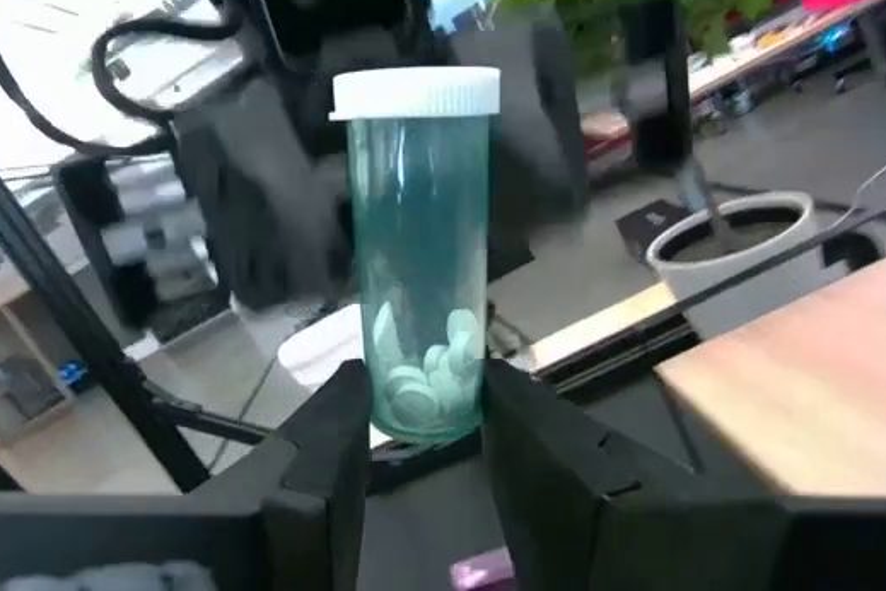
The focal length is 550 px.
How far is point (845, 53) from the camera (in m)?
3.709
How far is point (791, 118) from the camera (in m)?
3.565
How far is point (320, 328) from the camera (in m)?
2.606
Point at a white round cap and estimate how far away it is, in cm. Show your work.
Position in the image: (424, 89)
Edge pixels: (333, 95), (498, 90)
Size in the image = √((498 − 333)² + (95 − 90)²) = 165 px
Actual size ≈ 2.6 cm
Depth = focal length × actual size / size in the image = 550 × 2.6 / 165 = 8.7 cm
